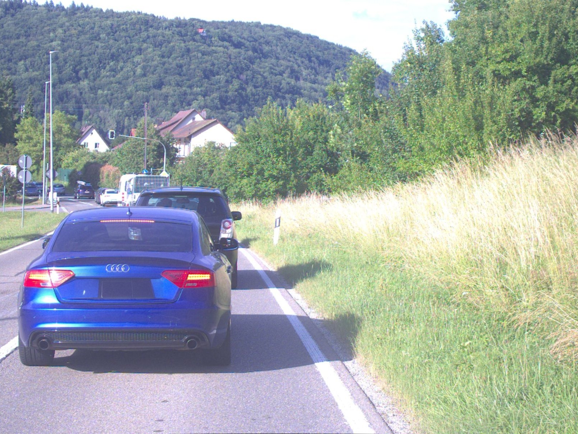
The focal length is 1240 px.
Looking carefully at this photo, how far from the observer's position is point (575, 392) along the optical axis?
791 centimetres

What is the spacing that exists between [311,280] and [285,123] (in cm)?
5257

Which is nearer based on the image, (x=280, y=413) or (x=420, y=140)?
(x=280, y=413)

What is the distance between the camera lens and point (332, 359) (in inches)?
453

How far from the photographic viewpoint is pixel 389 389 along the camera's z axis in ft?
32.1

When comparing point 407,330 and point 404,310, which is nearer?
point 407,330

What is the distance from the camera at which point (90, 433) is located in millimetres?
7946

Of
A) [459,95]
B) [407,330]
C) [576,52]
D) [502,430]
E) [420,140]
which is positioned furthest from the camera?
[576,52]

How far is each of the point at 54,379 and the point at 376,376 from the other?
2.68 m

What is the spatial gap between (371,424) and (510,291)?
6037 mm

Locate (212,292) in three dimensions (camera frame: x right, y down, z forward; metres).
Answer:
(-0.62, 0.61, 9.95)

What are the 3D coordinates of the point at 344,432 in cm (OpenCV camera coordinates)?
(36, 139, 805)

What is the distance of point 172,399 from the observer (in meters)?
9.10

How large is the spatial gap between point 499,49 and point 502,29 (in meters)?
1.18

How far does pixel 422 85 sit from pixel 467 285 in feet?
84.5

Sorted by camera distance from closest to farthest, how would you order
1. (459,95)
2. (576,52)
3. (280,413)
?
1. (280,413)
2. (459,95)
3. (576,52)

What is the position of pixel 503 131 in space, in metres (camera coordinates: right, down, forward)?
(5.62, -2.23, 32.50)

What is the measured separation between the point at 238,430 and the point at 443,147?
25290 mm

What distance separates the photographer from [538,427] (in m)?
7.08

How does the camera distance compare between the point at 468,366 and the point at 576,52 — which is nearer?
the point at 468,366

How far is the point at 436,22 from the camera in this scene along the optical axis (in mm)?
39614

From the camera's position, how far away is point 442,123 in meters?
33.4

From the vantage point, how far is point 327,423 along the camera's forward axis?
8294mm
